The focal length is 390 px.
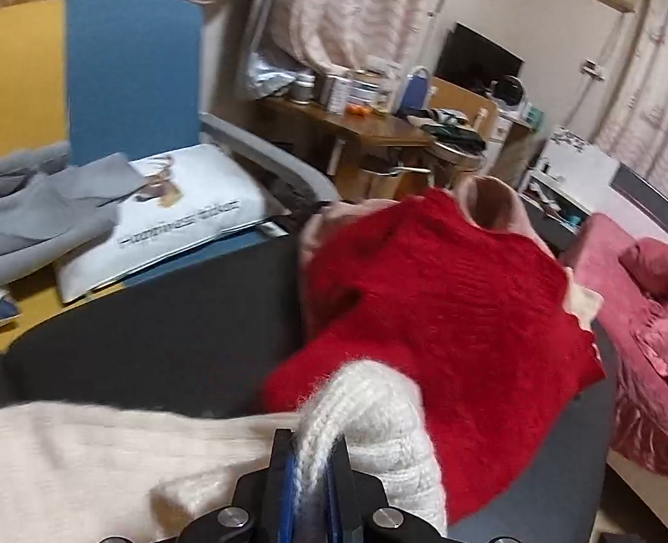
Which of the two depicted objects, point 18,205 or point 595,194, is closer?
point 18,205

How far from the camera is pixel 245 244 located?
2.833 ft

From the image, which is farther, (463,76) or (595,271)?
(463,76)

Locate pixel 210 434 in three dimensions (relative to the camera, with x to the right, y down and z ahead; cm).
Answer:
(-9.2, 12.1, 26.4)

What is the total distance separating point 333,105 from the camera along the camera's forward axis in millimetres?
1327

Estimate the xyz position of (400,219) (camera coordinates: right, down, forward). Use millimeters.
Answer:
(68, -55, 397)

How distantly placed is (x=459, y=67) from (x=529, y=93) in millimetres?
854

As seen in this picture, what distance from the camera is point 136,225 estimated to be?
680mm

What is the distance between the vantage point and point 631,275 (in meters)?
1.464

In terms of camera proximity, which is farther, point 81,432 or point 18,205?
point 18,205

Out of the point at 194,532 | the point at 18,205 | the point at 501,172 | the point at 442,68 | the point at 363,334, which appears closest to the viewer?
the point at 194,532

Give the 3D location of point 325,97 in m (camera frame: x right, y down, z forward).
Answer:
(-0.022, -0.643, 1.330)

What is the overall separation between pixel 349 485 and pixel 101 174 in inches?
31.21

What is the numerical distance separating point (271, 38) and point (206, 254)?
2.854 ft

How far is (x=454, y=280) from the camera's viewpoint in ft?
1.188

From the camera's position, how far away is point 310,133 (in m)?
1.401

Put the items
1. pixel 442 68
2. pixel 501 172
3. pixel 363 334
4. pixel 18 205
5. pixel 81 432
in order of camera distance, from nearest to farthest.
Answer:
pixel 81 432
pixel 363 334
pixel 18 205
pixel 442 68
pixel 501 172

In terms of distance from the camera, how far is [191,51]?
34.37 inches

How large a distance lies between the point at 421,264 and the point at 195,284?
0.264 metres

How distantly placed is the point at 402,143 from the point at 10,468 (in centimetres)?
142.2

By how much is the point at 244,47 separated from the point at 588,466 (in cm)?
140.5

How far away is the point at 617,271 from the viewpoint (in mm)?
1416

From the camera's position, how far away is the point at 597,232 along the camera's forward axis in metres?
1.811
